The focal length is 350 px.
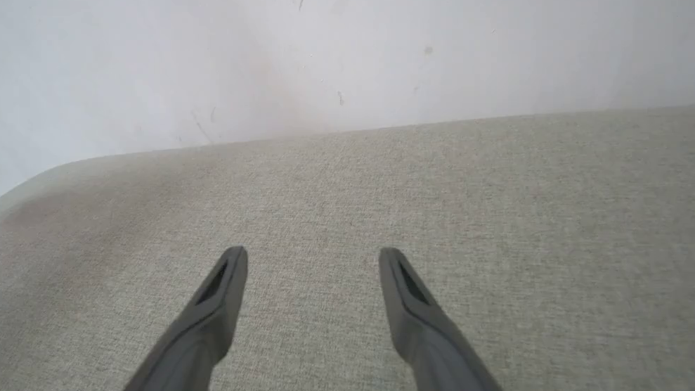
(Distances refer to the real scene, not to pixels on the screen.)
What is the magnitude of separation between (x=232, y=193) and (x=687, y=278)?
0.939 ft

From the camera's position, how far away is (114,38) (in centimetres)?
52.8

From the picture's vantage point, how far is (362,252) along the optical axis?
0.672ft

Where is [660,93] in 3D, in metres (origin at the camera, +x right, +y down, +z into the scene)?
(0.364, -0.119, 0.428)

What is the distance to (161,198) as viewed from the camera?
0.307 m

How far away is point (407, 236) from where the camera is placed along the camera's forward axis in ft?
0.690

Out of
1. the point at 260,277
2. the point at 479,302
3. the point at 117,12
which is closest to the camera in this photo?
the point at 479,302

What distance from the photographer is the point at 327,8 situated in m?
0.444

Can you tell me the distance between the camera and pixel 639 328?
5.81 inches

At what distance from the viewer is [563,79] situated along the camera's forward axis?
17.38 inches

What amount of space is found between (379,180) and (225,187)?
0.451ft

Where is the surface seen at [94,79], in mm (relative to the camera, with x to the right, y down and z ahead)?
(-452, -210, 584)

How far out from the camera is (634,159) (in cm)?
24.7

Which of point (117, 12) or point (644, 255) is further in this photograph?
point (117, 12)

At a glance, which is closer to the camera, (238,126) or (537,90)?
(537,90)

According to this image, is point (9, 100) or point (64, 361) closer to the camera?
point (64, 361)

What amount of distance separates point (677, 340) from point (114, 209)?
15.48 inches

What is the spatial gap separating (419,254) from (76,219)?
319mm

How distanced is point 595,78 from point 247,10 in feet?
1.444

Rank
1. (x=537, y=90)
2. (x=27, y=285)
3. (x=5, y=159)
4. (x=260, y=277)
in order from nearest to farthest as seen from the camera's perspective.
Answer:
1. (x=260, y=277)
2. (x=27, y=285)
3. (x=537, y=90)
4. (x=5, y=159)

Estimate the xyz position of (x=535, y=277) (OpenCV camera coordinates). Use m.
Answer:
(0.091, 0.040, 0.175)

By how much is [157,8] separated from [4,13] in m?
0.327

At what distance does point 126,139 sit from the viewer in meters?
0.657
